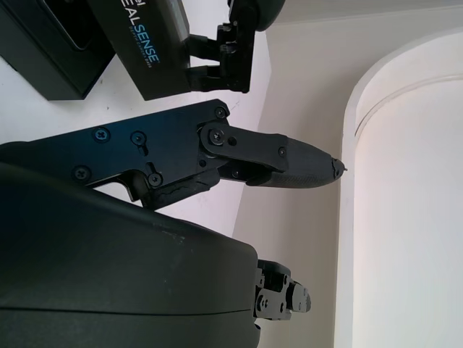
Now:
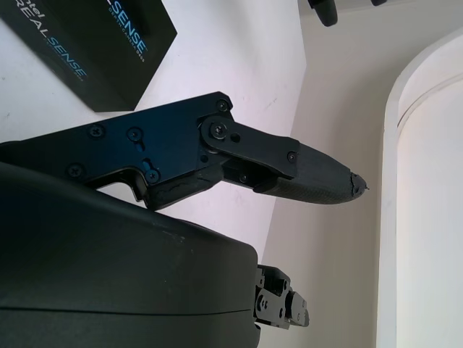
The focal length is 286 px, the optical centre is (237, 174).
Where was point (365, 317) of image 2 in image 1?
[327, 313]
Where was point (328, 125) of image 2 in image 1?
[292, 130]
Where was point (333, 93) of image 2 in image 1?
[297, 99]
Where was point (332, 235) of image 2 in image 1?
[296, 236]
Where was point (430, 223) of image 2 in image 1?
[385, 222]
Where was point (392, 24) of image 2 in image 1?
[350, 37]
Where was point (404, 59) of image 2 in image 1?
[361, 70]
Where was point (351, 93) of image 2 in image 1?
[313, 99]
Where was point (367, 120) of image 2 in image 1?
[328, 126]
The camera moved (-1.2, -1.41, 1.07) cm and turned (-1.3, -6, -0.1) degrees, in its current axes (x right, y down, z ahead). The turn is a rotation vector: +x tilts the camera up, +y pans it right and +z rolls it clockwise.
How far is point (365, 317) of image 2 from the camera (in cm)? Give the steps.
In image 1: (327, 313)
Lens distortion: small
Corrected for the turn = (327, 313) rotated by (1.3, 6, 0.1) degrees = (360, 311)
Parallax in y = 311 − 317 = -6 px, too small to triangulate
Estimated depth ≈ 83.4 cm
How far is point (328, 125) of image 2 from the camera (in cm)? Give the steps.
In image 1: (292, 130)
Lens distortion: small
Corrected for the turn = (292, 130) rotated by (1.3, 6, 0.1) degrees = (324, 122)
Parallax in x = 324 − 328 = -4 px, too small to triangulate
Estimated depth ≈ 106.9 cm
